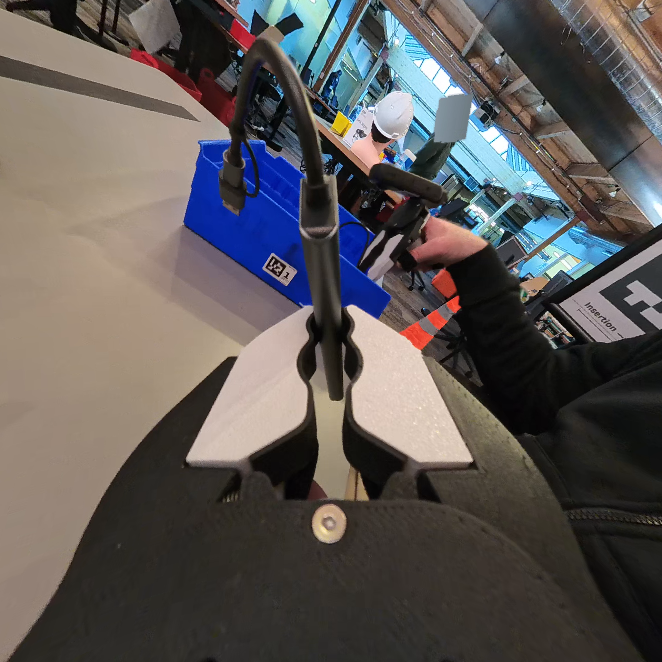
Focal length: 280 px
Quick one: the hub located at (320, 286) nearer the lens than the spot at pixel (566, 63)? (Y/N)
Y
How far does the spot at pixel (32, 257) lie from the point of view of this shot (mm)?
218 mm
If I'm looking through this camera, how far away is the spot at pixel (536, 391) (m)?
0.408 m
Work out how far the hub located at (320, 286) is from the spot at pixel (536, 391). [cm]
45.5 cm
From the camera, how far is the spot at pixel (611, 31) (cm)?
245.3 cm
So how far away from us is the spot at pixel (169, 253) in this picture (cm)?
31.2 cm
